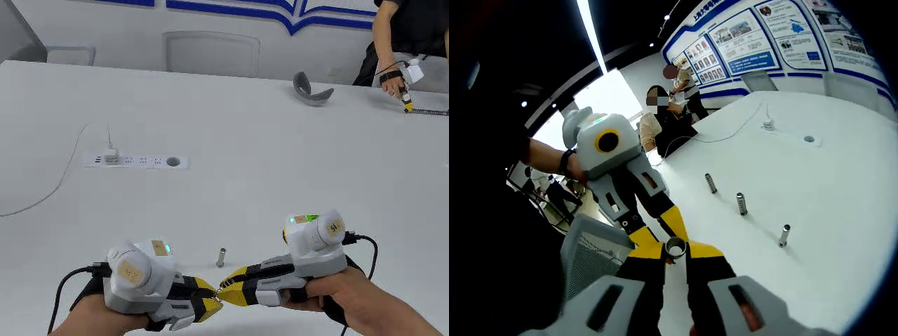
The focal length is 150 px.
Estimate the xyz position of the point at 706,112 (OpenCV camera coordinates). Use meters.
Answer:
(0.573, -1.135, 2.576)

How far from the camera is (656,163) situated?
68.7 cm

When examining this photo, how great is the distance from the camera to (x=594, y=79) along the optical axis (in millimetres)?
3286

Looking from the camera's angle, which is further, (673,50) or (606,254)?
(673,50)

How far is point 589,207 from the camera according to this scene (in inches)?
102.46

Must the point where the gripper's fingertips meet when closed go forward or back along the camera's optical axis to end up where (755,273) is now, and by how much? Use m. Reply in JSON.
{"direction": "forward", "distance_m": 0.045}

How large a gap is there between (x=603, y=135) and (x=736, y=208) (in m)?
0.286

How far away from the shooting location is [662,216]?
5.54 inches

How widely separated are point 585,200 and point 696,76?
411.3 centimetres

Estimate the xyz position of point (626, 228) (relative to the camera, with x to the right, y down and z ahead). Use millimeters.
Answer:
(-50, 55, 134)

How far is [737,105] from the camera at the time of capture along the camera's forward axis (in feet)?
2.749

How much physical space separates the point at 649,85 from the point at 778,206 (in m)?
4.755

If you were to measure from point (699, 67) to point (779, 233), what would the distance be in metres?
3.744

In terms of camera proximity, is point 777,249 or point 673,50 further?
point 673,50

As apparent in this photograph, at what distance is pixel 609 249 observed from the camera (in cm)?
30.9

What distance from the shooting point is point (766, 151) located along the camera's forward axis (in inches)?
15.23

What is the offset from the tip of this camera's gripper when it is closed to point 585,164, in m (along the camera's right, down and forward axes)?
(-0.103, -0.071, 0.012)

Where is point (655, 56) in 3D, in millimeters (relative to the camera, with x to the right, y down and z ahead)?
(-670, -3784, 3627)

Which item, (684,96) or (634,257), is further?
(684,96)

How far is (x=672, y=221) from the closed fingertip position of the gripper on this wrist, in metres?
0.021

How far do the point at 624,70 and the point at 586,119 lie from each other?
481.2cm

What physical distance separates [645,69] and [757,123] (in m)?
4.578

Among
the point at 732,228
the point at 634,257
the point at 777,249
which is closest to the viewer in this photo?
the point at 634,257

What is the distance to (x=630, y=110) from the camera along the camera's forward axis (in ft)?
13.187

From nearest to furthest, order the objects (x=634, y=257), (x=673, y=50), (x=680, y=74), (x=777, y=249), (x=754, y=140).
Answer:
(x=634, y=257) < (x=777, y=249) < (x=754, y=140) < (x=680, y=74) < (x=673, y=50)

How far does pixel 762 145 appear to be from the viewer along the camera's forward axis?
414 millimetres

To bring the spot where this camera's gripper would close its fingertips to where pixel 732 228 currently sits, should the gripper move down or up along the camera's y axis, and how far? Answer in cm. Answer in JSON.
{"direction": "down", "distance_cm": 5.0}
